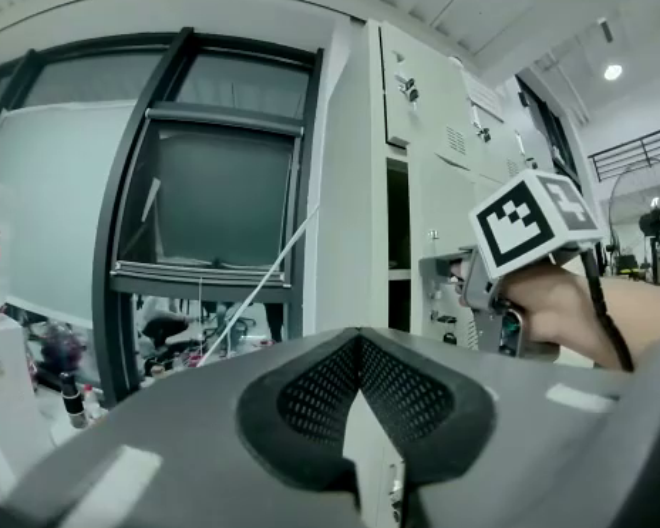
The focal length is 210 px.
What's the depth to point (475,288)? About 0.161 m.
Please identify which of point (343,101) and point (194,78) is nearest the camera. Point (343,101).
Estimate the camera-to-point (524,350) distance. About 0.146 m.
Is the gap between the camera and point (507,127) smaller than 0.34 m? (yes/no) No.
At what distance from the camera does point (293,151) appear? About 1.023 m.
